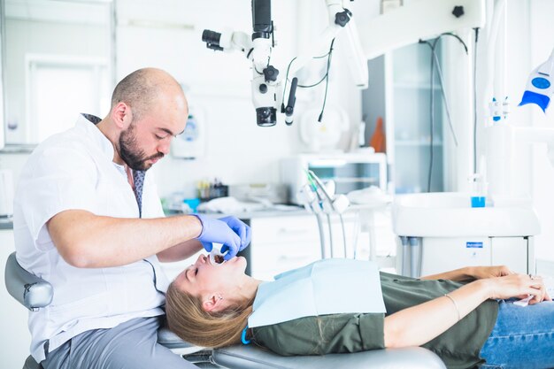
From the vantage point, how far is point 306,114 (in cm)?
338

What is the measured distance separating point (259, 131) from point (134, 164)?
198 centimetres

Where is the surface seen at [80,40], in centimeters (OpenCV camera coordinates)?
(-121, -89, 291)

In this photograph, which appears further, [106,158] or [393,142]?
[393,142]

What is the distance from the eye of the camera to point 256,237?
2.75 meters

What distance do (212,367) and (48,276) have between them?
20.4 inches

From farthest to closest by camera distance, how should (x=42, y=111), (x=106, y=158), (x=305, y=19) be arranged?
(x=305, y=19)
(x=42, y=111)
(x=106, y=158)

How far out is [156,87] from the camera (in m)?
1.42

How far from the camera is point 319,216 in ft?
6.29

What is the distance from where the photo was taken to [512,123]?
133 inches

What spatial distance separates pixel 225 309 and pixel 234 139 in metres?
2.07

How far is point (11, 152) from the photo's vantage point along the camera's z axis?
281 cm

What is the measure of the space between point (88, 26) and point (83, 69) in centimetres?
27

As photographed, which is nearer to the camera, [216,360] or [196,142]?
[216,360]

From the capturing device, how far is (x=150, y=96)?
4.65 feet

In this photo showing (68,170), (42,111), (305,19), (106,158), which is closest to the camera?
(68,170)

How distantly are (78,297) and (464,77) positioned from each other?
1736mm

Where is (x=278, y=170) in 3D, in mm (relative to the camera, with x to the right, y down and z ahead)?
(10, -104, 3453)

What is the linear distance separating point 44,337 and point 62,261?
20 cm

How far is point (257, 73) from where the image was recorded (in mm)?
1518

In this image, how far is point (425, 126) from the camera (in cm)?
355

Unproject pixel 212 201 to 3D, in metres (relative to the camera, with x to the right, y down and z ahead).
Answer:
(-0.39, 0.10, 2.88)
